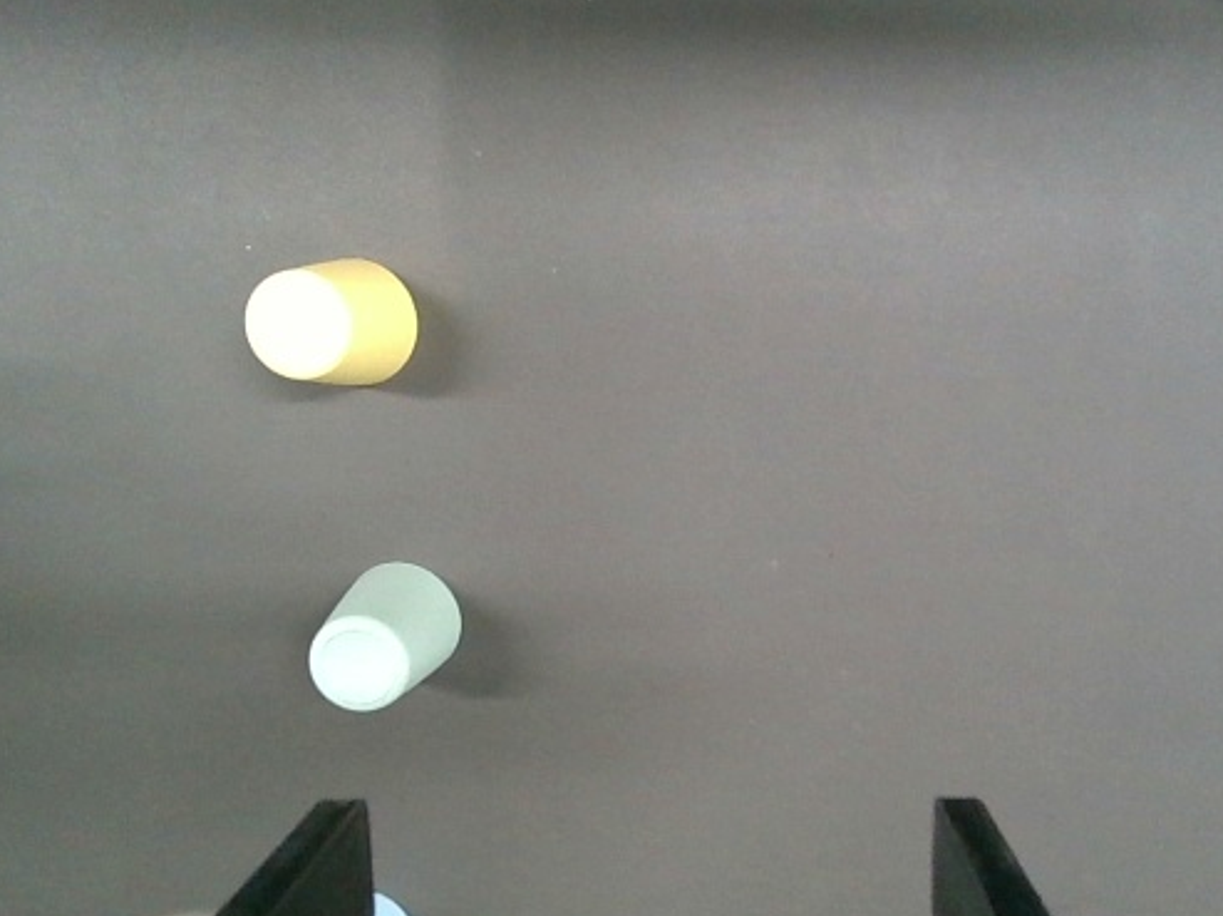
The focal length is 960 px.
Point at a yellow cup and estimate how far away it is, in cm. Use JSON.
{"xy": [338, 318], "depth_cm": 49.9}
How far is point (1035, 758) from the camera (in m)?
0.640
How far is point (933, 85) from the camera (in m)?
0.559
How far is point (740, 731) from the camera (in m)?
0.634
